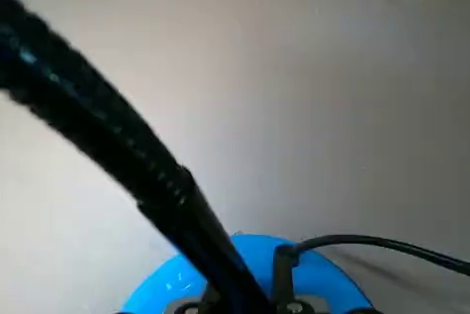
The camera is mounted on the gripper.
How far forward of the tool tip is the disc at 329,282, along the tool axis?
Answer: 14 millimetres
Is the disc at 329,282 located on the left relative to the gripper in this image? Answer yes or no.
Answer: No
